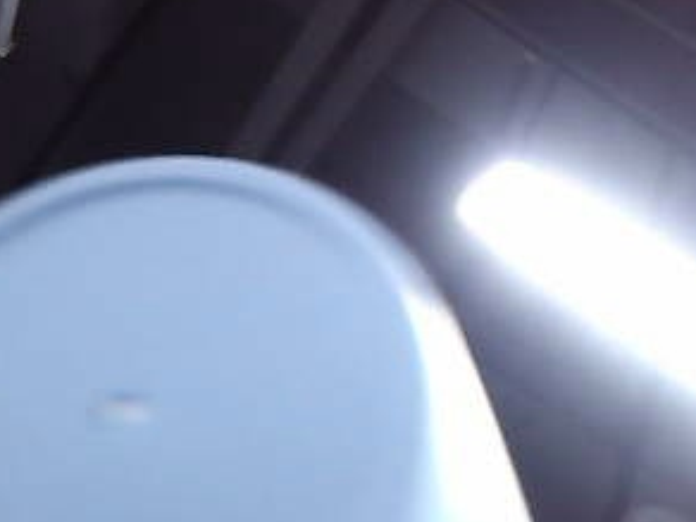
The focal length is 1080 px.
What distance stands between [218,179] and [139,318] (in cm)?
1.5

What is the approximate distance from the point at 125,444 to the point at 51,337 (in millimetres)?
12

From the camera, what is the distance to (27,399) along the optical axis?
0.09m

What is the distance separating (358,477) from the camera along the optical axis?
8.1 centimetres

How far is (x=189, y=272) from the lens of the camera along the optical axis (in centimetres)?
9.2

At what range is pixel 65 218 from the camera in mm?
96

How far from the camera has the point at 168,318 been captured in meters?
0.09

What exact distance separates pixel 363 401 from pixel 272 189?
0.02m

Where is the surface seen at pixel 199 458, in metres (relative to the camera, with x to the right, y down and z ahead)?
(-0.012, 0.015, 0.083)

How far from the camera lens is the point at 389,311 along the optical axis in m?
0.09

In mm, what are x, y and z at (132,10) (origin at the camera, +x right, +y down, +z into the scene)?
(-731, -845, 3697)

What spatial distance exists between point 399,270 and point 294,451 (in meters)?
0.02

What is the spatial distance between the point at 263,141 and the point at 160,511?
143.51 inches

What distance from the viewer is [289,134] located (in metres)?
3.69

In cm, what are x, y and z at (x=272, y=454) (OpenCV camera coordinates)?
(-0.6, 1.5, 8.3)

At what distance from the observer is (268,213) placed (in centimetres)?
9.4

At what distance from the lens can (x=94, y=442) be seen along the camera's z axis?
3.34 inches

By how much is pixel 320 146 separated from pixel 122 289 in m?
3.58
